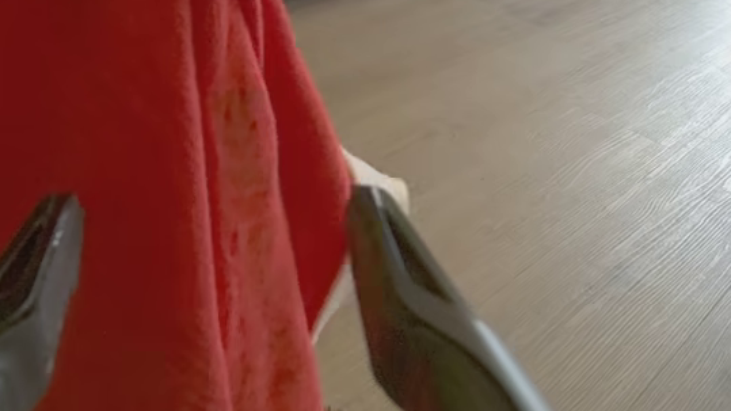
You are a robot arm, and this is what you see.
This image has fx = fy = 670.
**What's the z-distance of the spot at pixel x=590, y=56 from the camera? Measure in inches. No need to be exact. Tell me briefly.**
The distance between the lens and the spot at pixel x=590, y=56 is 61 inches.

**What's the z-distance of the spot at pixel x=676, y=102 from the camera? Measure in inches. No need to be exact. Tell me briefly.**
The distance between the lens and the spot at pixel x=676, y=102 is 56 inches.

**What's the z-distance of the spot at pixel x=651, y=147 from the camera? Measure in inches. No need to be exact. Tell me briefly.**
The distance between the lens and the spot at pixel x=651, y=147 is 50 inches.

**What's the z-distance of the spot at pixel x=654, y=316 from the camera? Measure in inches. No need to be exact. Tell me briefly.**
The distance between the lens and the spot at pixel x=654, y=316 is 37 inches.

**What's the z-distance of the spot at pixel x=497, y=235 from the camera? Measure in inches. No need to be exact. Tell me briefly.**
The distance between the lens and the spot at pixel x=497, y=235 is 39 inches.

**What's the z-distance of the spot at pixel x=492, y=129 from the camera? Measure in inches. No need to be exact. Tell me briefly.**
The distance between the lens and the spot at pixel x=492, y=129 is 49 inches.

